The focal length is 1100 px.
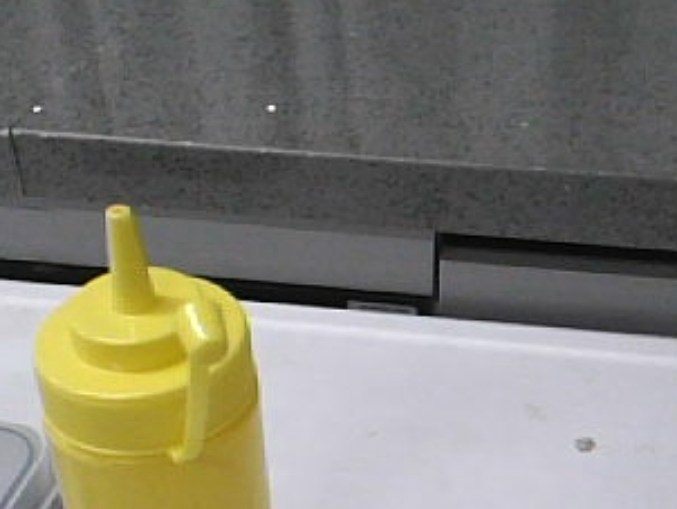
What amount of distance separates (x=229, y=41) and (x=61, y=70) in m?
0.10

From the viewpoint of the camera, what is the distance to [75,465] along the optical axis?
0.30 metres

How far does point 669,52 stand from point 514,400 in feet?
0.80

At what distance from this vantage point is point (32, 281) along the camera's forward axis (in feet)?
2.13

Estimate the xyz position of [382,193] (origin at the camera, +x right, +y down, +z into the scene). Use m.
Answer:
(0.022, -0.030, 0.556)

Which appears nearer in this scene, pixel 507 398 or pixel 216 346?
pixel 216 346

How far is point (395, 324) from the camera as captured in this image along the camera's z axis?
0.59m

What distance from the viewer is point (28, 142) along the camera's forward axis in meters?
0.58

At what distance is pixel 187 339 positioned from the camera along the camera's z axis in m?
0.29

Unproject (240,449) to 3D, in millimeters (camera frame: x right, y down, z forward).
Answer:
(-28, 55, 310)

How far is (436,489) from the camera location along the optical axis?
484 millimetres

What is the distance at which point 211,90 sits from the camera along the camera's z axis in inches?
24.53

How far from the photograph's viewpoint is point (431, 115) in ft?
1.93

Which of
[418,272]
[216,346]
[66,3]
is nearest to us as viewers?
[216,346]

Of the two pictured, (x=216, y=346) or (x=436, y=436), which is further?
(x=436, y=436)

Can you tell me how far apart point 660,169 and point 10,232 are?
0.36 meters

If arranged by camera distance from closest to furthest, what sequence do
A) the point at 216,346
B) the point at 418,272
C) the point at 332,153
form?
the point at 216,346, the point at 332,153, the point at 418,272

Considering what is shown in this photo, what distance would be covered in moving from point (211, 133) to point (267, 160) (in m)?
0.04

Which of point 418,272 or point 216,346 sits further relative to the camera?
point 418,272

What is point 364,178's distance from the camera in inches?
21.77

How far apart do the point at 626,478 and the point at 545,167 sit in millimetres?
152

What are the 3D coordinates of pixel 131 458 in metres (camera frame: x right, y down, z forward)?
(-0.056, 0.055, 0.295)

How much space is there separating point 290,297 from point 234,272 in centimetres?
3.4
